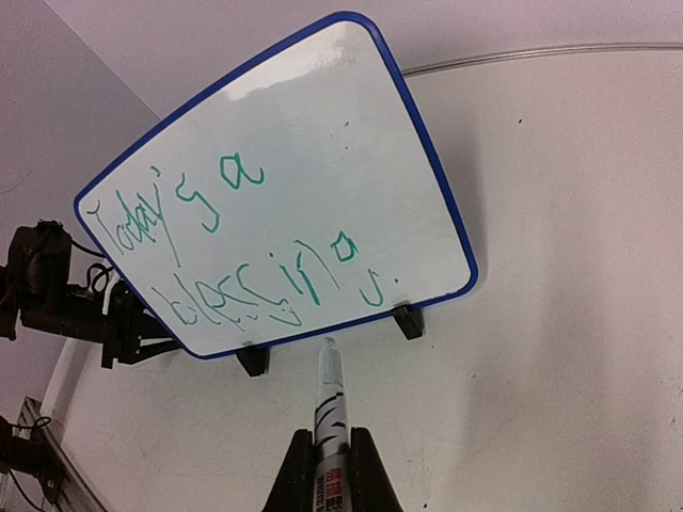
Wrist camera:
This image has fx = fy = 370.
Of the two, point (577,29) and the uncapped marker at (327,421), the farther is point (577,29).
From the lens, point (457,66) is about 18 in away.
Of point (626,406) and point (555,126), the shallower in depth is point (626,406).
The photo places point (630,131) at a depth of 11 in.
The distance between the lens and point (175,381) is 16 in.
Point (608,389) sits 8 in from the camera.
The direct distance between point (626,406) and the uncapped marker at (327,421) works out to 9 in.
